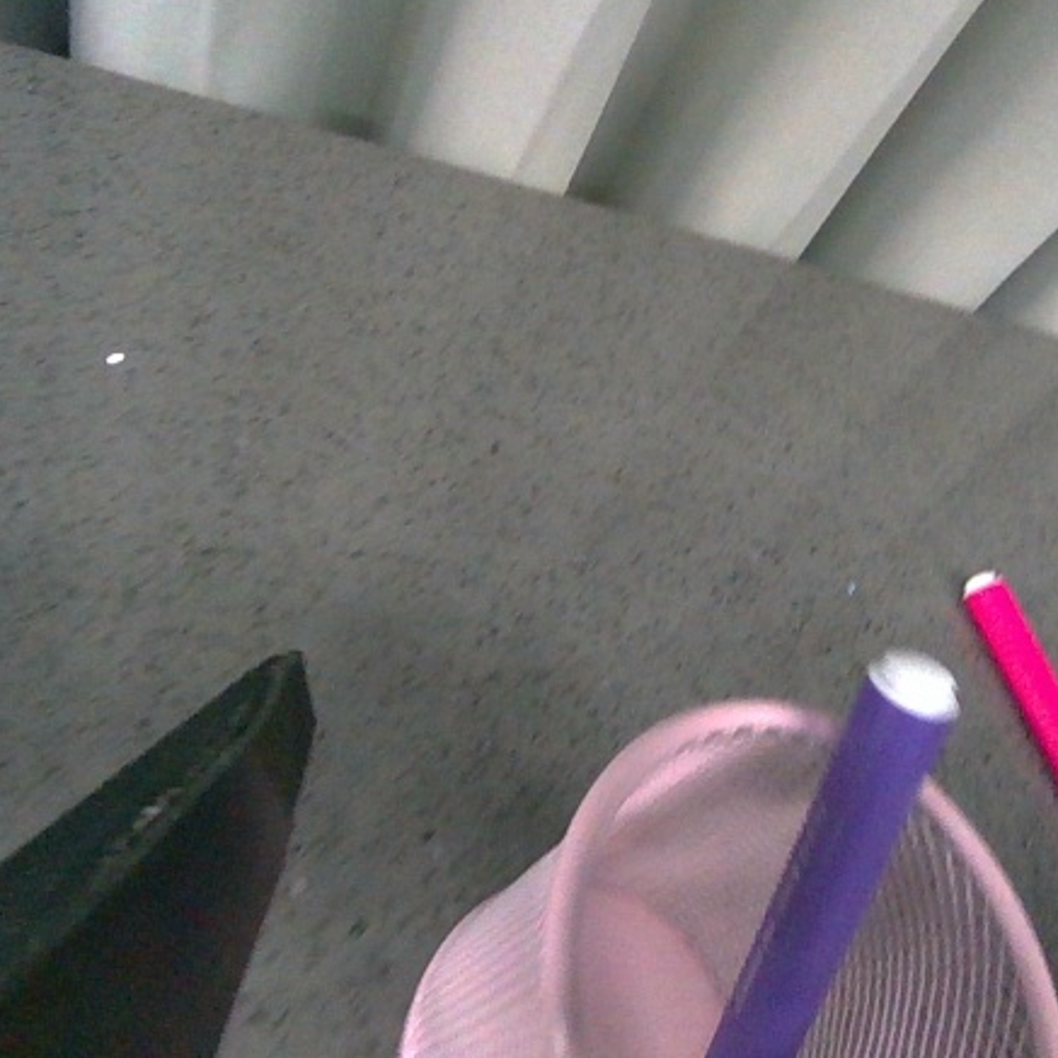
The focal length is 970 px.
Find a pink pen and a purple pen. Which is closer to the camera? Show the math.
Pink pen: at (1047, 708), depth ~ 34.3 cm
Purple pen: at (906, 705), depth ~ 11.7 cm
Compare the depths: 11.7 < 34.3
Answer: purple pen
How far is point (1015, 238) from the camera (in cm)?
50.3
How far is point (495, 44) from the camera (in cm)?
37.2
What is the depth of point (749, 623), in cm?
31.5
